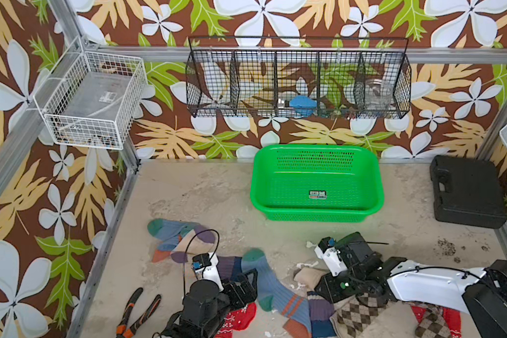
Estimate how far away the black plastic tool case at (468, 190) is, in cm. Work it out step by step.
True size ≈ 20.5 cm
Edge pixels: (433, 190), (503, 190)
Size in pixels = 503 − 433 = 70 px
Focal length ≈ 360 px
Depth = focal length × true size / size in pixels = 360 × 20.5 / 70 = 105.4 cm
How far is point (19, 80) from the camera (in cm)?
73.8
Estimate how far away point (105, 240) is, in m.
1.083
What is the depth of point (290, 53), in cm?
93.1
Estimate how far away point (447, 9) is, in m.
0.874
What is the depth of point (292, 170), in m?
1.186
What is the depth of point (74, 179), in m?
0.944
